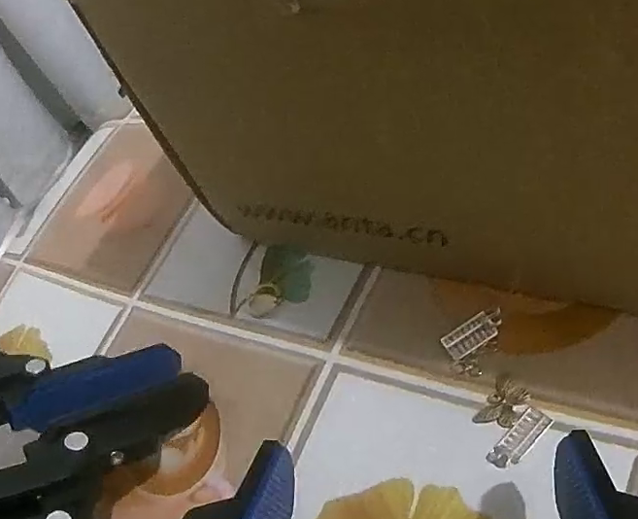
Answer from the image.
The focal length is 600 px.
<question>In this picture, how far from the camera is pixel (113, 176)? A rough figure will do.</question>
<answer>299 mm</answer>
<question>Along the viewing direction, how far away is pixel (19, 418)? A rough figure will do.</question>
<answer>162 mm</answer>
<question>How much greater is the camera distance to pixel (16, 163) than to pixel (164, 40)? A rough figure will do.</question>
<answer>1150 mm</answer>
